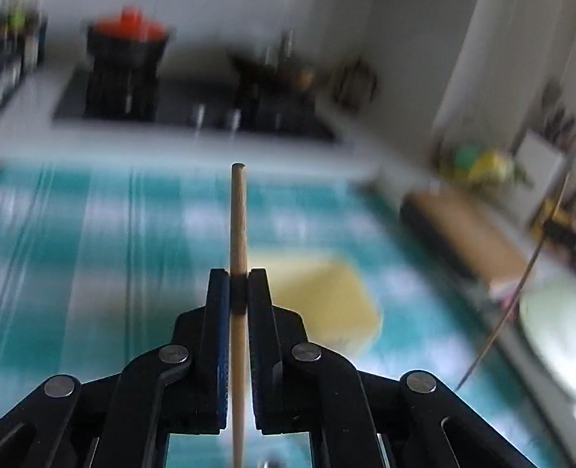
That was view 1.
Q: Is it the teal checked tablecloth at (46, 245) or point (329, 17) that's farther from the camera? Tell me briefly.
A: Point (329, 17), it's more distant.
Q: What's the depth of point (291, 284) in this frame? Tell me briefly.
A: Somewhere near 46.0 cm.
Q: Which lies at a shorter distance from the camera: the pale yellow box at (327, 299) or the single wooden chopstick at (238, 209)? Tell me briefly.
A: The nearer one is the single wooden chopstick.
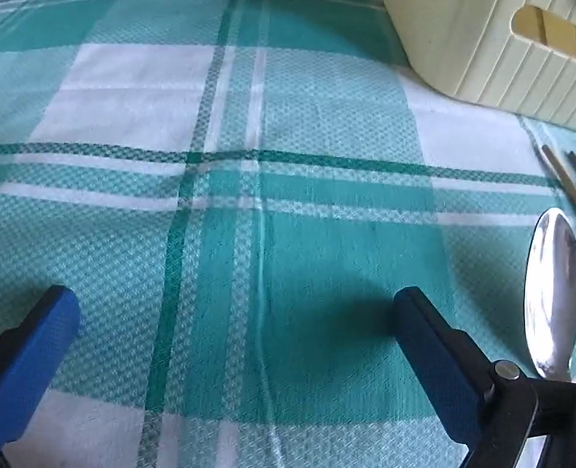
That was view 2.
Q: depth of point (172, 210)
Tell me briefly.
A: Roughly 12.7 cm.
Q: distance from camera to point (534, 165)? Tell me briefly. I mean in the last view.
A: The depth is 16.4 cm.
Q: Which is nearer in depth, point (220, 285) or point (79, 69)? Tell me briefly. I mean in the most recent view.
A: I'd say point (220, 285).
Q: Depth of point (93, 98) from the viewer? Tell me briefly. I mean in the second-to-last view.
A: Roughly 75.9 cm from the viewpoint.
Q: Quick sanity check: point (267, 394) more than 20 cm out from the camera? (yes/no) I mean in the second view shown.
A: No
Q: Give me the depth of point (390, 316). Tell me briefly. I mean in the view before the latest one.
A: 60.5 cm, roughly.
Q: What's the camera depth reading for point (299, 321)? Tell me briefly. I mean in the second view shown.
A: Depth: 11.5 cm.
